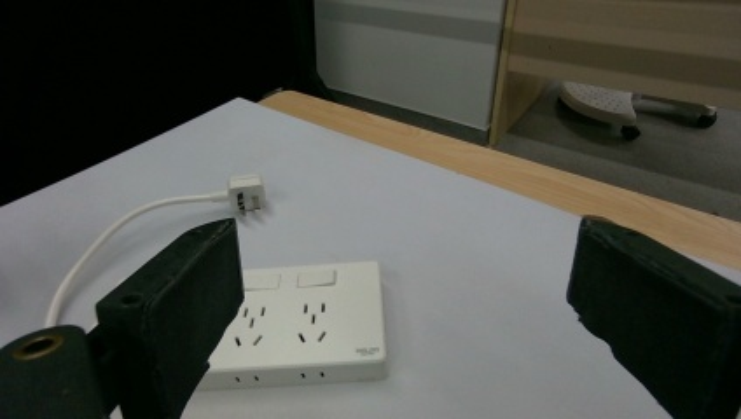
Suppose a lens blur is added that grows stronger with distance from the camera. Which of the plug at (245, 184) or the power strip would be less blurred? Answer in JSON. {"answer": "the power strip"}
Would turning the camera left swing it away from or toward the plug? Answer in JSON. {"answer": "toward"}
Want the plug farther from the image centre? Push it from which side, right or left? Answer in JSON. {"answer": "right"}
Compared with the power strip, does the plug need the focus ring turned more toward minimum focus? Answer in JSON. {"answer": "no"}
